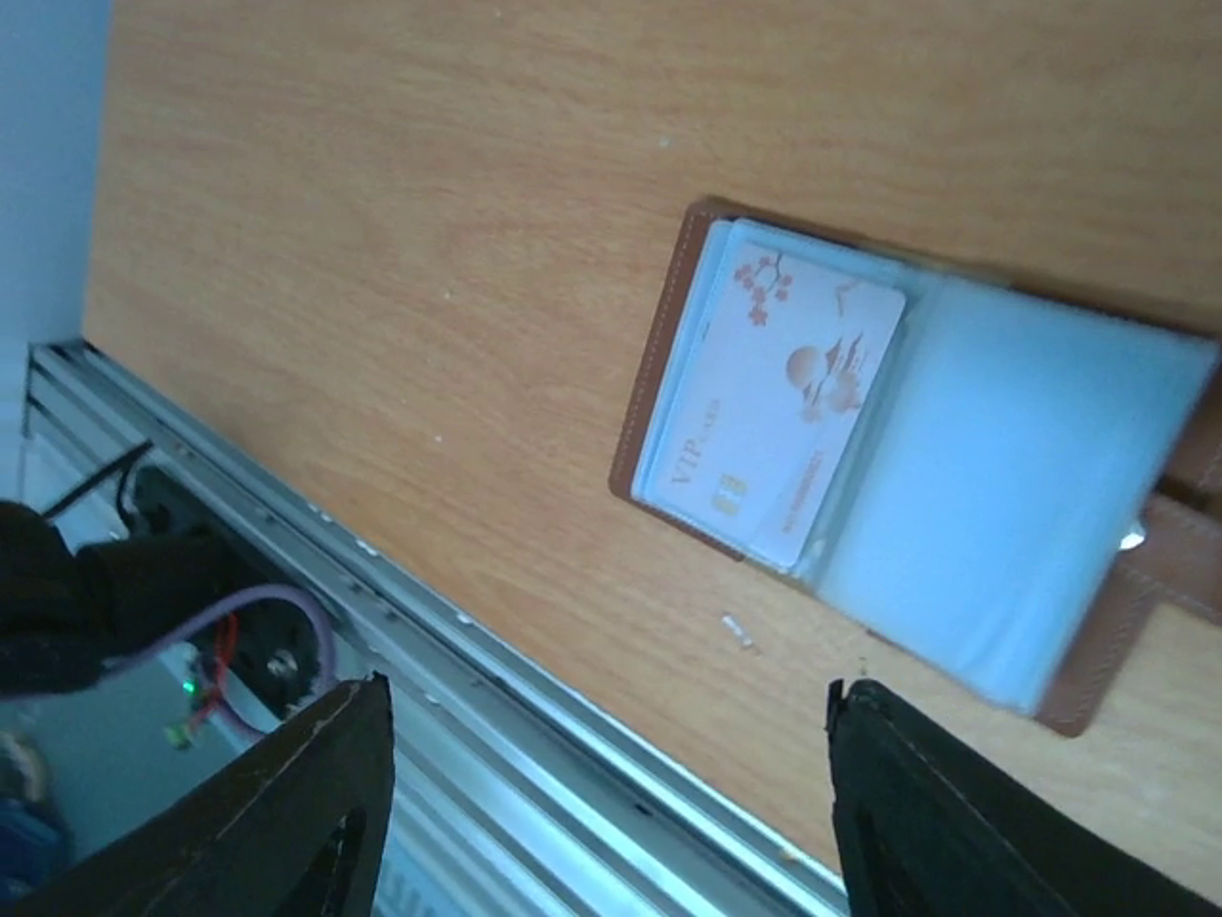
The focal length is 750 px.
Left or right: which way does the pale credit card travel to reach the brown card holder seen at 1173,564 in this shot?

right

Would the pale credit card be narrow enough to fit between fingers spread 100 mm apart? Write 1 for yes and 0 for no.

1

Vertically in the frame, which direction is the brown card holder seen at 1173,564 from the pale credit card: down or up?

down

